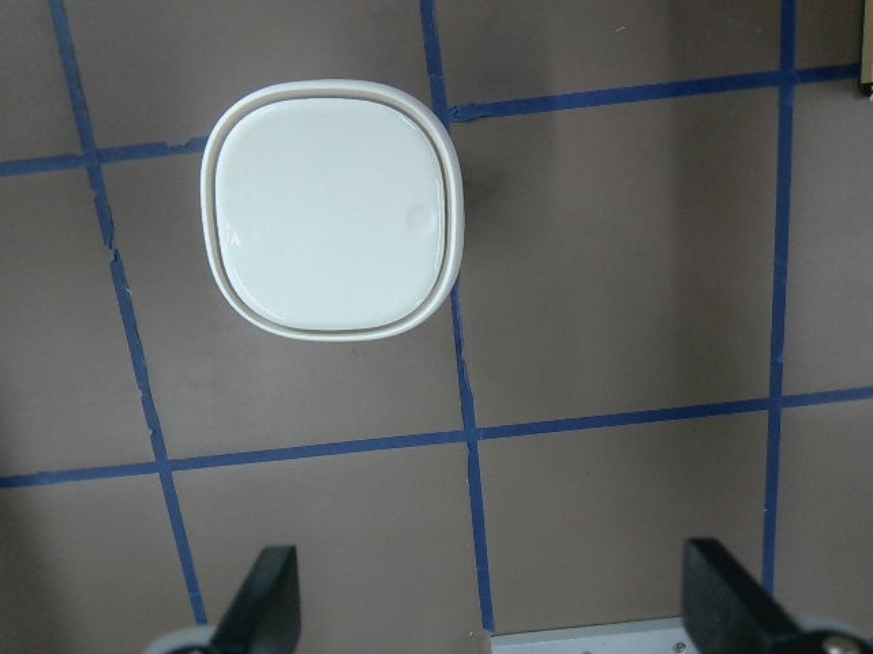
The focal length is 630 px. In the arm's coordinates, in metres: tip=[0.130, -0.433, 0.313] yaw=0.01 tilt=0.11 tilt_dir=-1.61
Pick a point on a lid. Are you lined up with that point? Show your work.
Lid: pixel (332, 176)
Spot straight below the gripper: (458, 319)
Offset right in the image ≈ -0.064 m
Offset up in the image ≈ 0.101 m
Image right, in the arm's axes = (cos(yaw), sin(yaw)) = (cos(0.01), sin(0.01)) = (1.000, 0.010)
Image up, in the arm's axes = (-sin(yaw), cos(yaw)) = (-0.010, 1.000)
Move = offset right · image right + offset up · image up = -0.064 · (1.000, 0.010) + 0.101 · (-0.010, 1.000) = (-0.065, 0.100) m
New position = tip + move = (0.130, -0.433) + (-0.065, 0.100) = (0.065, -0.333) m
Length of the move = √((-0.065)² + 0.100²) = 0.119 m
Lined up (within 0.02 m)? 0.119 ≥ 0.02, so no
